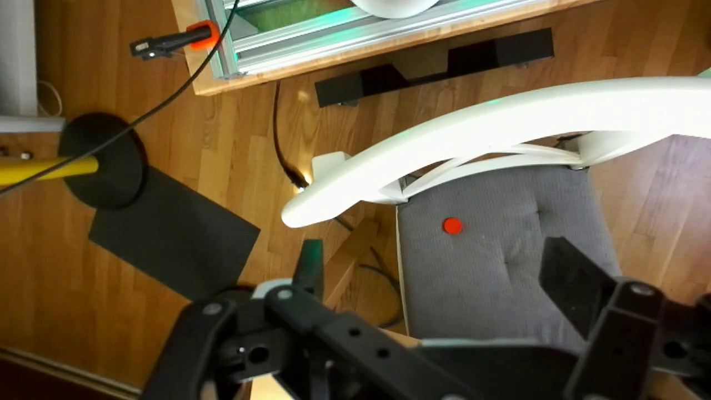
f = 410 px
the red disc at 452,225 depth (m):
0.8
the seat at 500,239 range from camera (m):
0.8
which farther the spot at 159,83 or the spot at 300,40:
spot at 159,83
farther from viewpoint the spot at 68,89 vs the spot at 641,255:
spot at 68,89
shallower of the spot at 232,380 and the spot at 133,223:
spot at 232,380
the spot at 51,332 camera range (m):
1.8
